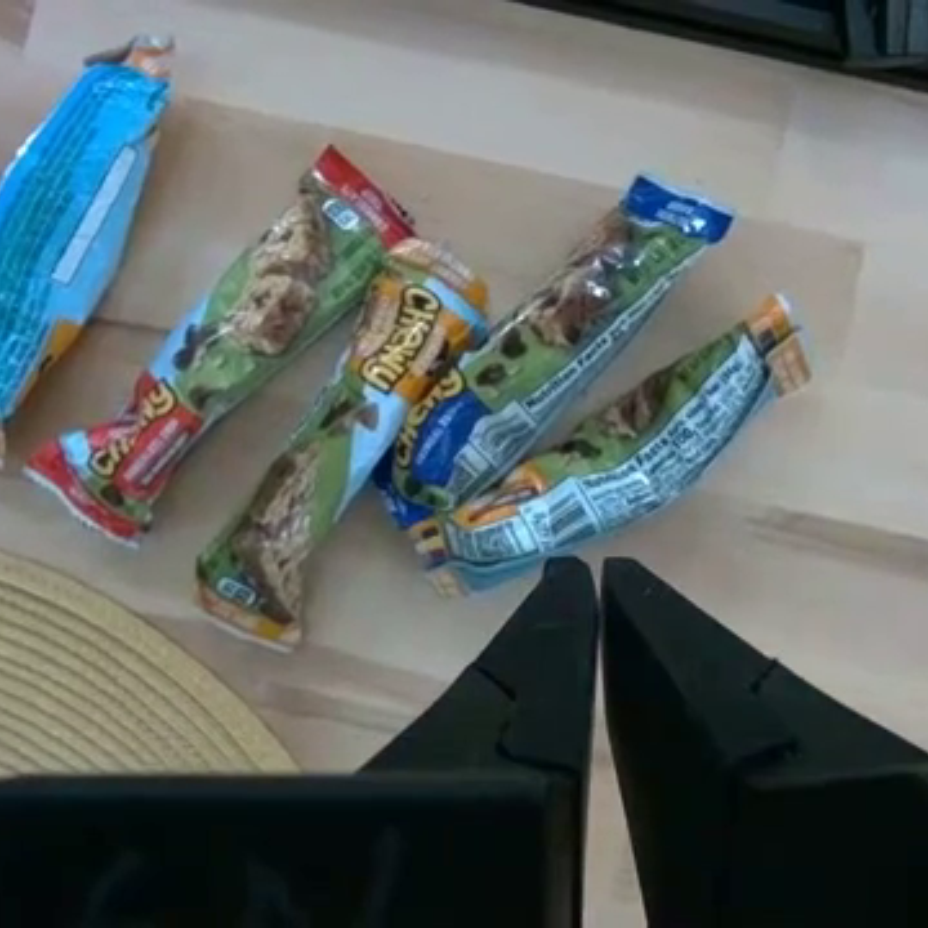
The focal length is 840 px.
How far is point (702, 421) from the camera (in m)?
0.238
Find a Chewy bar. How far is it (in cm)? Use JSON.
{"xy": [292, 284], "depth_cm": 24.9}
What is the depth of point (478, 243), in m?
0.265
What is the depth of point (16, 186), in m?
0.236
